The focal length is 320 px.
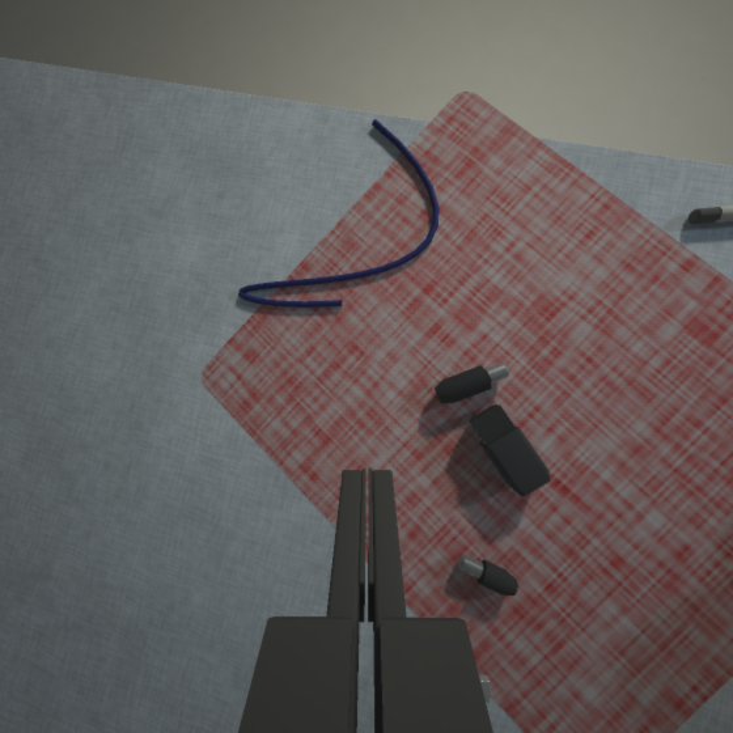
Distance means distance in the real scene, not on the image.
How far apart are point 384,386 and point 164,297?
0.604 ft

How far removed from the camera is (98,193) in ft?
0.857

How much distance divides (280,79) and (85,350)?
1.419m

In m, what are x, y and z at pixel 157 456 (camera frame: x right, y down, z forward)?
(-0.156, 0.067, 0.237)

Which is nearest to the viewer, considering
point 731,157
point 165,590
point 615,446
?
point 615,446

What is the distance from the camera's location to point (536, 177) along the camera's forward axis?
21.6 centimetres

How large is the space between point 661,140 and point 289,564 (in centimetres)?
151.1

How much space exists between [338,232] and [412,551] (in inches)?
8.92

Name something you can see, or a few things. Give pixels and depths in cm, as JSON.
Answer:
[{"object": "plug", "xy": [470, 382], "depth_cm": 19.6}]

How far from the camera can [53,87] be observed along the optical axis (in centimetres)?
27.6

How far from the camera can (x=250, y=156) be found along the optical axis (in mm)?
246

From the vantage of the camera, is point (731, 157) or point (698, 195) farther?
point (731, 157)

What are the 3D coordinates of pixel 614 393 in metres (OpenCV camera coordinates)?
(0.156, 0.017, 0.200)

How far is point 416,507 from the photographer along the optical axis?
210 mm

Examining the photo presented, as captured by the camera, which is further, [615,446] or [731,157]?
[731,157]

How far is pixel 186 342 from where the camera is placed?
241mm

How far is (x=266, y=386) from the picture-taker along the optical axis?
0.754 ft

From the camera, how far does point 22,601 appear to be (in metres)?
0.243
